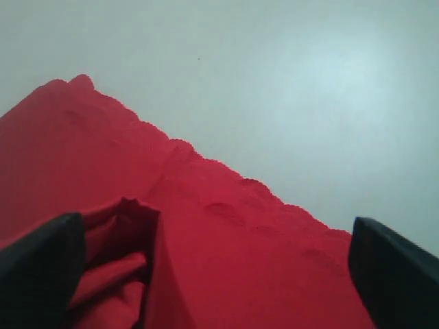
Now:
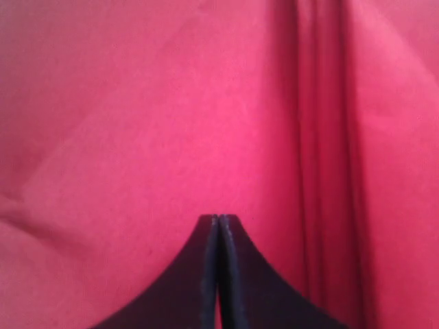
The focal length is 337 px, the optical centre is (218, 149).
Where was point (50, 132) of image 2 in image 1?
out of view
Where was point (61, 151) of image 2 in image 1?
out of view
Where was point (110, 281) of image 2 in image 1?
out of view
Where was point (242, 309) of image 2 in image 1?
on the gripper
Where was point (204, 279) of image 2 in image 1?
on the gripper
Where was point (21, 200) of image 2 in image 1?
out of view
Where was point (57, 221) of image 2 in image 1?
out of view
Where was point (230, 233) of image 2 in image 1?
on the gripper
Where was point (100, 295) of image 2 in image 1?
out of view
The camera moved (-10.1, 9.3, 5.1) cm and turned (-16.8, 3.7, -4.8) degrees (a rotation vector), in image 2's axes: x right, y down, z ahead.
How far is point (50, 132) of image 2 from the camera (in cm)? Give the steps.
Same point in image 1: out of view, so can't triangulate
Depth ~ 14.0 cm
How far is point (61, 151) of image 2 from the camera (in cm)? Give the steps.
Same point in image 1: out of view, so can't triangulate
Depth ~ 13.8 cm
